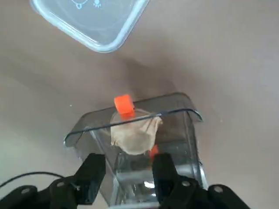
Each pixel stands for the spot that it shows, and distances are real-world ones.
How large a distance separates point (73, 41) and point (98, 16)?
0.044 metres

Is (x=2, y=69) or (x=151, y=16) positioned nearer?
(x=151, y=16)

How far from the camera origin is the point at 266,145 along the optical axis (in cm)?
26.8

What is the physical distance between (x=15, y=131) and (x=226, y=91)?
0.340m

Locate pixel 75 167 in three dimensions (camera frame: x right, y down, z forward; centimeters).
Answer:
(-12.4, 11.7, 31.8)

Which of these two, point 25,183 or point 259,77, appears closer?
point 259,77

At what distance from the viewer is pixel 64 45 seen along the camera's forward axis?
8.33 inches

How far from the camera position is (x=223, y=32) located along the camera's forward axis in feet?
0.638

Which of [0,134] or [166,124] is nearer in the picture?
[166,124]

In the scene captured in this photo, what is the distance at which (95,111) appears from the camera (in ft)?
0.839

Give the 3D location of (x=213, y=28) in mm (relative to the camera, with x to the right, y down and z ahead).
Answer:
(84, -90, 193)

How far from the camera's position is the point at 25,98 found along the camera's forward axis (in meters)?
0.253

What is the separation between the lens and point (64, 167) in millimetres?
320

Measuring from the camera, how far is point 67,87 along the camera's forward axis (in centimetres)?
23.9

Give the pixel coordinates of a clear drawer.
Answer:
(175, 138)

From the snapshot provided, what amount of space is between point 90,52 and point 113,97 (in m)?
0.068

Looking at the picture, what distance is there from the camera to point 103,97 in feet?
0.799

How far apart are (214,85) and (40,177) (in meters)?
0.363
